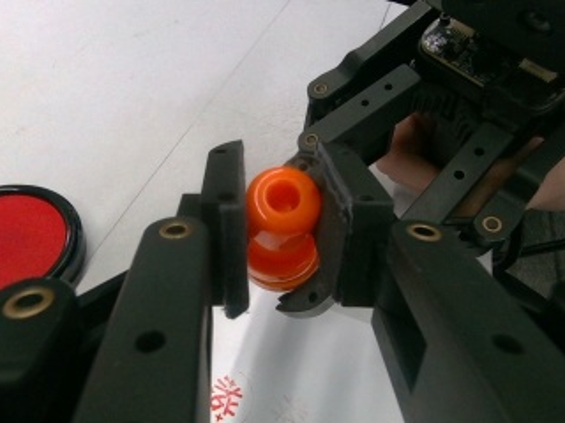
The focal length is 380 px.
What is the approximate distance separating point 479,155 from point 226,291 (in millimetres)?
92

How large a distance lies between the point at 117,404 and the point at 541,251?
957 mm

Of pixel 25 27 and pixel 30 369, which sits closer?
pixel 30 369

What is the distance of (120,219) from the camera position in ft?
0.644

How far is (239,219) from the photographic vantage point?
0.081 meters

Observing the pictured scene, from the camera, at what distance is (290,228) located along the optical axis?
3.95 inches

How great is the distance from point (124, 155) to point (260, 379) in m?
0.147

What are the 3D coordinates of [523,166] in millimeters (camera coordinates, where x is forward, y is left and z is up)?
(118, -71, 13)

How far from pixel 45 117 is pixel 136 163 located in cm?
6.9

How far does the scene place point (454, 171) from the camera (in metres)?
0.126

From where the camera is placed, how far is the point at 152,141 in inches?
9.16

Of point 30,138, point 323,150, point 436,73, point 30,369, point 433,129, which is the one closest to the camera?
point 30,369

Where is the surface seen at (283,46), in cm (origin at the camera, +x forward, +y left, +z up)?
(32.4, 0.0, 14.0)

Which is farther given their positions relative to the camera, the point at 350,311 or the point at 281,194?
the point at 350,311

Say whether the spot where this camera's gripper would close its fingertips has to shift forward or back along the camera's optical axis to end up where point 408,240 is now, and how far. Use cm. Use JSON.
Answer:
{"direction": "back", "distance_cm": 3.3}

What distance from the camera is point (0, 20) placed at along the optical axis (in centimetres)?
27.4

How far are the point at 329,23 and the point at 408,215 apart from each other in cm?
29.7

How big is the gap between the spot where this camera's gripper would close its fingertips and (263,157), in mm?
139

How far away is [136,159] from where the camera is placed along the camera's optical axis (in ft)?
0.729

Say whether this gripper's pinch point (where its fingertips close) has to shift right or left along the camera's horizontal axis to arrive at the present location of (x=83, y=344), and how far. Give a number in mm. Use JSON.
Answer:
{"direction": "left", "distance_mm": 29}

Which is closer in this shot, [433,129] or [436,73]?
[436,73]

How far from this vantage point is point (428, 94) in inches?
5.65

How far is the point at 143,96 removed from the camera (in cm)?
25.5

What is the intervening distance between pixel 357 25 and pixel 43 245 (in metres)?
0.334

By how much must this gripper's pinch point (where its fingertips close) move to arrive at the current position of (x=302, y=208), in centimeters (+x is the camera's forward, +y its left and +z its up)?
(-0.6, -0.9, -0.4)

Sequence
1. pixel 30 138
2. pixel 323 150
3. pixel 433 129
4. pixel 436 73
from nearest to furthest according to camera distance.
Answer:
pixel 323 150 → pixel 436 73 → pixel 433 129 → pixel 30 138

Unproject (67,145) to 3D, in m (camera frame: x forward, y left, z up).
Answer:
(0.217, 0.127, 0.039)
